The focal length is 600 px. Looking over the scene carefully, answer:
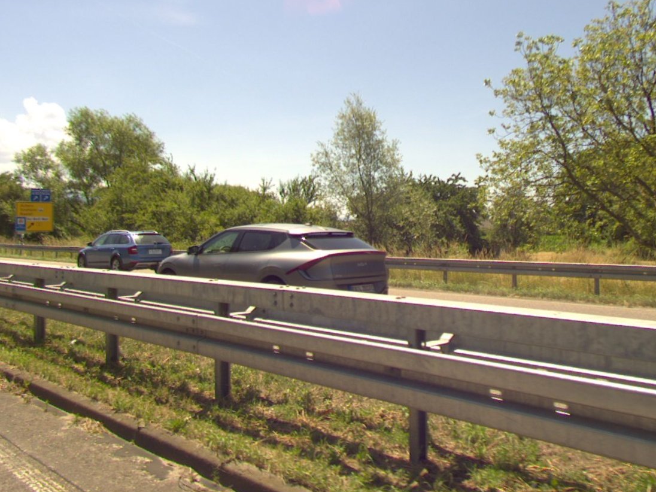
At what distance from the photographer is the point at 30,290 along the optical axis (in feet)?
28.5

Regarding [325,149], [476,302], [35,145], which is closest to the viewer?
[476,302]

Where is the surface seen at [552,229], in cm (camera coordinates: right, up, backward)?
(913, 64, -2377)

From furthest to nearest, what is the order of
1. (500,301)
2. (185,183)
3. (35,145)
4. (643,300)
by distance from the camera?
(35,145)
(185,183)
(643,300)
(500,301)

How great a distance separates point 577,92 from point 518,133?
14.0 ft

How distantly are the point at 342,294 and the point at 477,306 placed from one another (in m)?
1.74

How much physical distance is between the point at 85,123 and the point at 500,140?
40.8m

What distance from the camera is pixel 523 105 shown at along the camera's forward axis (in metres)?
23.0

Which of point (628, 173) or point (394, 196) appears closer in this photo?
point (628, 173)

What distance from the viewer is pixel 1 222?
198 ft

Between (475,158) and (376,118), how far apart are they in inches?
193

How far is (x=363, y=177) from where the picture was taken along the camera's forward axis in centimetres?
2514

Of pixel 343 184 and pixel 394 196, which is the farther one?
pixel 343 184

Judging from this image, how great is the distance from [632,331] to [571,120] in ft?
54.8

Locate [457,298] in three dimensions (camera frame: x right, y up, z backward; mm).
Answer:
(1482, -587, -6754)

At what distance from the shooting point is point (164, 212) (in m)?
36.3

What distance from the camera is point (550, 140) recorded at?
2364cm

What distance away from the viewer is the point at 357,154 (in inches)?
1006

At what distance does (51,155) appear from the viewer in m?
55.4

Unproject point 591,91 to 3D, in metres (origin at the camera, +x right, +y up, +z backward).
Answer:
(9.04, 5.17, -19.81)

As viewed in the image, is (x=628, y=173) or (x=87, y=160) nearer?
(x=628, y=173)

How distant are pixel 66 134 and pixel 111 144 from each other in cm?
590

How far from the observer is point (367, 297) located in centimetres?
735
